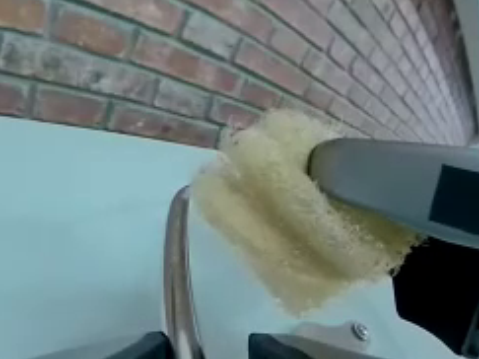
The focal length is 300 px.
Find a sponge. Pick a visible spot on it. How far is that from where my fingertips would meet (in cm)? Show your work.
Where the fingertips would meet: at (224, 326), depth ≈ 11.0 cm
Sponge: at (308, 247), depth ≈ 12.9 cm
Forward = object depth - fingertip depth = 12.9 - 11.0 = 1.9 cm
Right of the fingertips ≈ 3.9 cm
Down from the fingertips ≈ -2.7 cm
Straight-line distance = sqrt(forward^2 + right^2 + down^2) = sqrt(1.9^2 + 3.9^2 + (-2.7)^2) = 5.1 cm
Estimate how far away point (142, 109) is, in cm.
48.7
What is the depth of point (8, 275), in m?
0.158
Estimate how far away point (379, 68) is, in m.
0.770
